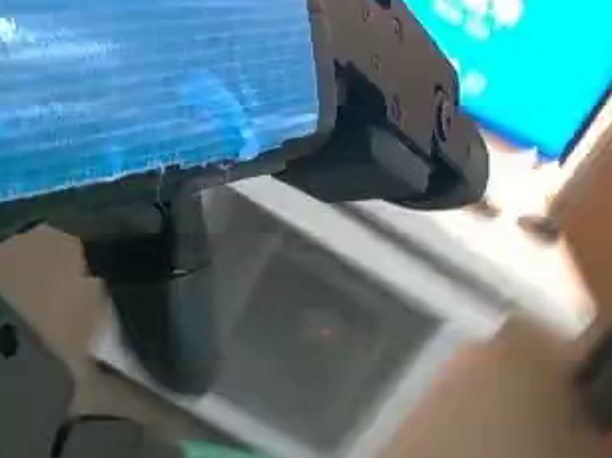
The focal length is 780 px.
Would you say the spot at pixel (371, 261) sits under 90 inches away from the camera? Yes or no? Yes
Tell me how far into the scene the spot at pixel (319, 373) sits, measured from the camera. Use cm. It's 170.4 centimetres away.
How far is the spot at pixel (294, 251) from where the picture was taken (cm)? The spot at pixel (294, 251) sits about 155.8 centimetres away.
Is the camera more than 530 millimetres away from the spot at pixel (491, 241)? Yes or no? Yes
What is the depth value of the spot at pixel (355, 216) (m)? It's 1.259 metres away.
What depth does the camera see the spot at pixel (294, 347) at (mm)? Approximately 1671 millimetres.
